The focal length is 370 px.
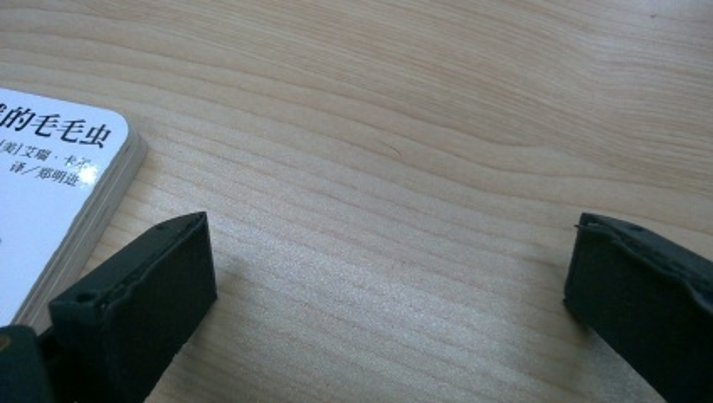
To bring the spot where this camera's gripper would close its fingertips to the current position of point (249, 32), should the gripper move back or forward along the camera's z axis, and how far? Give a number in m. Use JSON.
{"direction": "forward", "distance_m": 0.028}

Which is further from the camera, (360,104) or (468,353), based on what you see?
(360,104)

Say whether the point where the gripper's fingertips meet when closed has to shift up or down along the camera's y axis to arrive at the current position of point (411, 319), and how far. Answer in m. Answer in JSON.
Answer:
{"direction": "down", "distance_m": 0.024}

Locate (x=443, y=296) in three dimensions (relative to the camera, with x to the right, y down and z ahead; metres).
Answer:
(0.023, 0.025, 0.095)

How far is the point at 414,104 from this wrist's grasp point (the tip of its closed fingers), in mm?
42

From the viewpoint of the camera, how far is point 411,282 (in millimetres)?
97

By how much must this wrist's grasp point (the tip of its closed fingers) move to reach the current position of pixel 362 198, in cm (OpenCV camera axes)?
(-0.7, -0.7, -0.4)

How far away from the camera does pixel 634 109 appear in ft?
0.399

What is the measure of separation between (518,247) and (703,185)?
0.062m

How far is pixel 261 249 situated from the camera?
0.333ft

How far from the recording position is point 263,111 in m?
0.123

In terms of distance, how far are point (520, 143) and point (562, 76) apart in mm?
35

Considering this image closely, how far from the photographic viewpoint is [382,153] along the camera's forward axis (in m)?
0.115

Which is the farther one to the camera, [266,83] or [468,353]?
[266,83]

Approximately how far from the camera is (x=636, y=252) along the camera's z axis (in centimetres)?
6.5

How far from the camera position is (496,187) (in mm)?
109

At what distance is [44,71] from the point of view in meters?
0.132

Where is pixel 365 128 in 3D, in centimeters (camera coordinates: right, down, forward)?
(0.3, -2.4, 11.9)

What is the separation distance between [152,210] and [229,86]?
0.166ft

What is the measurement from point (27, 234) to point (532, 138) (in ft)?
0.474

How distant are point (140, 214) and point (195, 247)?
4.4 cm

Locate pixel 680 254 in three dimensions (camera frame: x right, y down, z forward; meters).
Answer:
(0.056, 0.009, 0.062)

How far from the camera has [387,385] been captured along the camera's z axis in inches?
3.40

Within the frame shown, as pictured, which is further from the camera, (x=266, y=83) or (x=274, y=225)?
(x=266, y=83)

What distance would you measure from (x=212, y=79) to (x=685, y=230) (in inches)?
6.12
